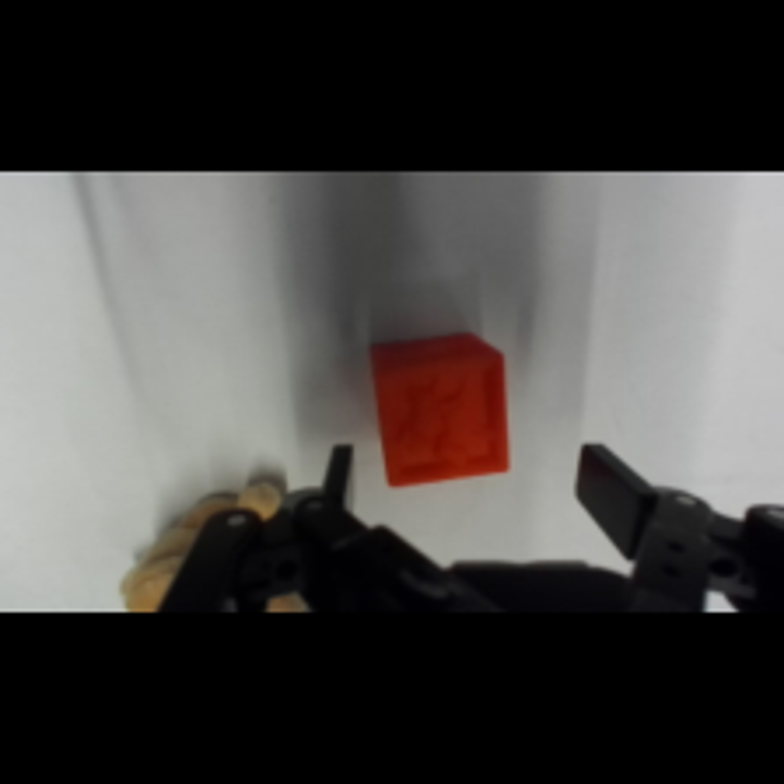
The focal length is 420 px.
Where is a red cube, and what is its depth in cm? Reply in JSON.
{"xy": [442, 400], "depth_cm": 17.9}
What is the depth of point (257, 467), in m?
0.232
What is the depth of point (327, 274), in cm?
20.6
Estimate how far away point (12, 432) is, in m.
0.217
